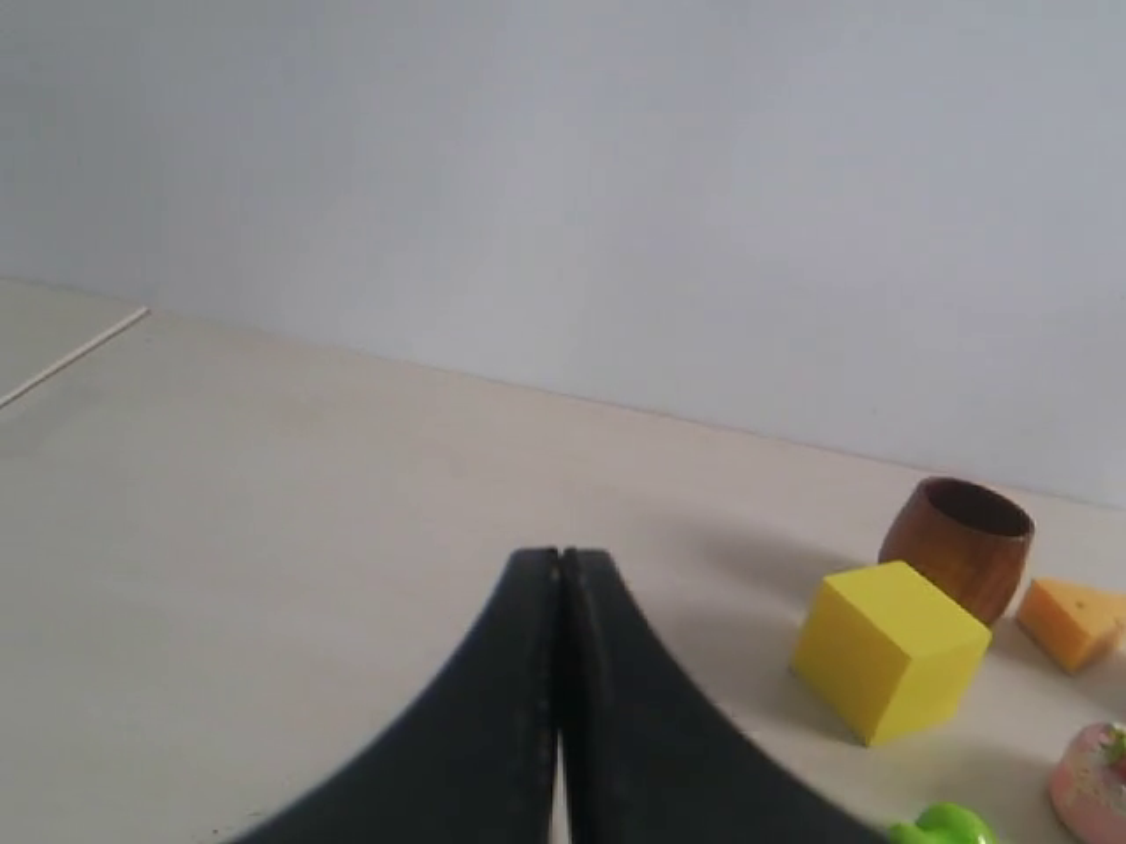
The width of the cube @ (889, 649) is 8.9 cm.
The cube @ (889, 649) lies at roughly 40.4 cm from the camera.
